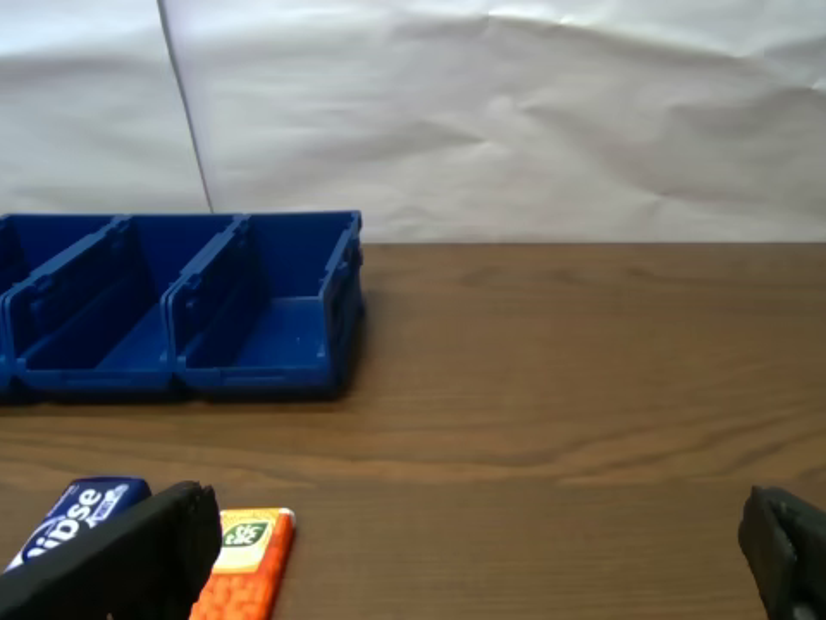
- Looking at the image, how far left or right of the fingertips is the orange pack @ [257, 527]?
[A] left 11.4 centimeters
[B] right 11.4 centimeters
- A
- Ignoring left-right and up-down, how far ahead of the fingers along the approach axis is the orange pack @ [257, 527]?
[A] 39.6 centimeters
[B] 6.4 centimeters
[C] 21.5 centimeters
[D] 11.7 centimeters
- D
